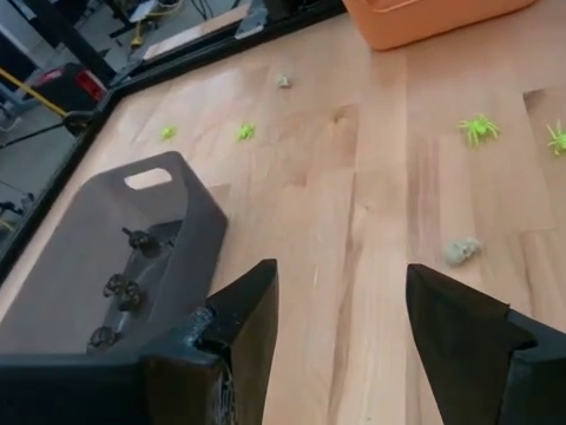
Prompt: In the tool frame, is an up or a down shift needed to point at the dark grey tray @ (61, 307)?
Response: Down.

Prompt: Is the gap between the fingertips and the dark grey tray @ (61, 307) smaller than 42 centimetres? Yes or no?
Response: Yes.

